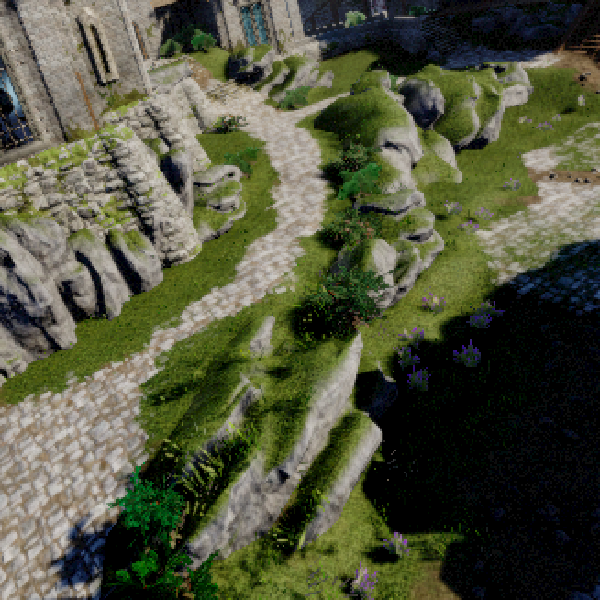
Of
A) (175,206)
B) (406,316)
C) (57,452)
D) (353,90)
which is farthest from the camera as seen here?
(353,90)

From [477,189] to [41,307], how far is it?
17769mm

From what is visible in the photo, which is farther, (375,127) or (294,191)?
(375,127)

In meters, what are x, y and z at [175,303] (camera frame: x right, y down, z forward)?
(-4.04, 0.07, 18.44)

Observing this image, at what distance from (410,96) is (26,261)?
2187cm

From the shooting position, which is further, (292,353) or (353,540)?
(292,353)

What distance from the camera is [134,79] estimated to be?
21910 millimetres

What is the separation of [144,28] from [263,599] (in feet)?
124

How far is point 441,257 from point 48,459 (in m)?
13.8

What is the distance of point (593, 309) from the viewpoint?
59.7ft

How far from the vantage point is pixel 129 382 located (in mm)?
15511

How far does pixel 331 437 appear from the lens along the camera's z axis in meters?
14.3

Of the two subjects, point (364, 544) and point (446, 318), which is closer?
point (364, 544)

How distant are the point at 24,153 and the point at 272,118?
17993mm

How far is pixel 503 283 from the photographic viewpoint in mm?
20001

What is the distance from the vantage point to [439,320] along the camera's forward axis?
18.6 meters

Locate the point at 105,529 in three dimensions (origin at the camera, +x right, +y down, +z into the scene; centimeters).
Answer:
(-410, 472, 1231)

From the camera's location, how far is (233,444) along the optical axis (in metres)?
12.5

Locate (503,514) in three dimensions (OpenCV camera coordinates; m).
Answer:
(4.01, 4.28, 13.35)

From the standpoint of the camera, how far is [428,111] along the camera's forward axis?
97.2ft

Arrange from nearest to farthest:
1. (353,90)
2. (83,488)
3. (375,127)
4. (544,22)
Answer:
(83,488) < (375,127) < (353,90) < (544,22)

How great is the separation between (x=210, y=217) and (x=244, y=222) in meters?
1.36

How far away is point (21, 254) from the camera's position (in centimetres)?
1637
